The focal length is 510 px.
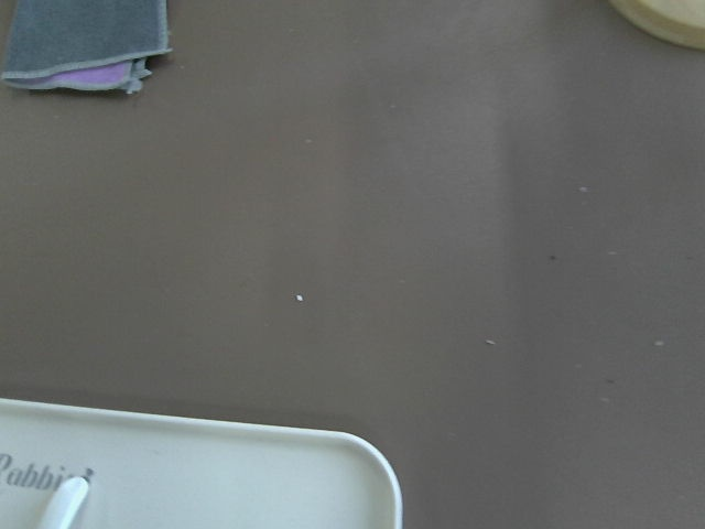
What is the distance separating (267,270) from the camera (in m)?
0.322

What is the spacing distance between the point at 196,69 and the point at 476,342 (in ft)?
0.879

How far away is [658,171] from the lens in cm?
28.8

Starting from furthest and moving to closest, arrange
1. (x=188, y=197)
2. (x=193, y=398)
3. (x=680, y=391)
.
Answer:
(x=188, y=197)
(x=193, y=398)
(x=680, y=391)

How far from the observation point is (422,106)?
32.4 centimetres

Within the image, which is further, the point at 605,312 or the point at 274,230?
the point at 274,230

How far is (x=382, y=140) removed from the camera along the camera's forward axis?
324 mm

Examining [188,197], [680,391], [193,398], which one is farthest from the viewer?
[188,197]

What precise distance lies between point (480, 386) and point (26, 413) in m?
0.287

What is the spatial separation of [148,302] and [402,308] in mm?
167

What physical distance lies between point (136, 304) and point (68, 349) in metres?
0.055

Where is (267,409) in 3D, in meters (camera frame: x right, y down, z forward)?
(-0.052, 0.087, 0.304)

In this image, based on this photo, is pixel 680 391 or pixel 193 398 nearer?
pixel 680 391

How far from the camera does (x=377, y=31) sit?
1.119 feet

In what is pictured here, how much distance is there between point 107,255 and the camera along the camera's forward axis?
13.66 inches

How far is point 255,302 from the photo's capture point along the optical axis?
12.57 inches

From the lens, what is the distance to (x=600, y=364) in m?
0.273

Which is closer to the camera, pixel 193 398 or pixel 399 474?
pixel 399 474

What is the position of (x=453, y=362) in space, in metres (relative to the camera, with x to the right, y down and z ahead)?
(0.056, 0.056, 0.288)

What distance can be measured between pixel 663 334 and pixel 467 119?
165mm

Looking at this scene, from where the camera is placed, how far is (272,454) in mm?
296

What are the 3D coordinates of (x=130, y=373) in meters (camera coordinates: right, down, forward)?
(-0.143, 0.071, 0.326)

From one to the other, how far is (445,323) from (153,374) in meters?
0.186
